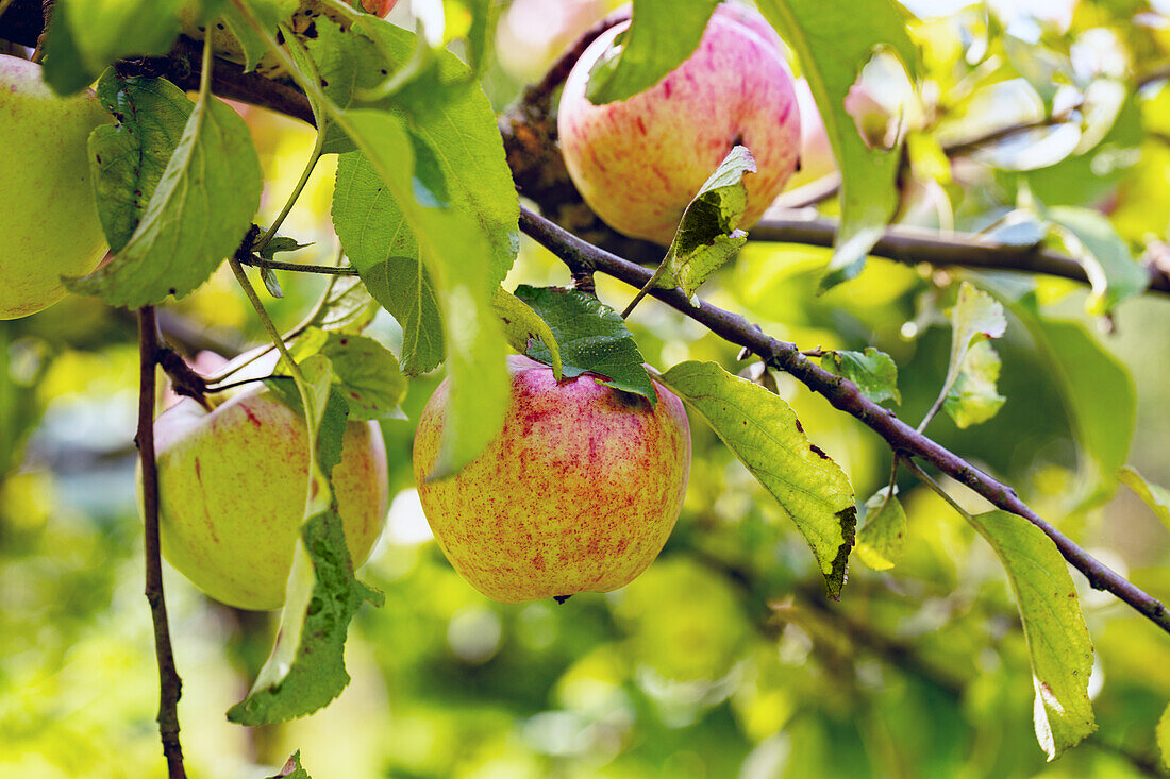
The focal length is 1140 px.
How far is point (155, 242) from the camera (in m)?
0.252
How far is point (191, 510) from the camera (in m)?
0.370
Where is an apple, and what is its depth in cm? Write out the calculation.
Pixel: (557, 487)
Edges: (431, 526), (688, 444)
Size in pixels = sqrt((688 - 431)^2 + (526 - 444)^2) = 270 px
Real size: about 7.5 cm
Depth = focal length * real size / size in pixels = 1140 * 7.5 / 270 = 31.7 cm
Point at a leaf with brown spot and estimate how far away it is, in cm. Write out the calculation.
Pixel: (776, 458)
Edges: (695, 362), (852, 547)
Size in pixels = sqrt((852 - 695)^2 + (547 - 362)^2) = 243 px
Real size: about 6.5 cm
Depth = focal length * real size / size in pixels = 1140 * 6.5 / 243 = 30.5 cm
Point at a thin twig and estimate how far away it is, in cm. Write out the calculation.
Pixel: (152, 548)
Edges: (141, 310), (173, 777)
Size in pixels = sqrt((173 - 141)^2 + (777 - 310)^2) = 468 px
Real size: about 14.7 cm
Depth = focal length * real size / size in pixels = 1140 * 14.7 / 468 = 35.8 cm
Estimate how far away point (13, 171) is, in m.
0.290
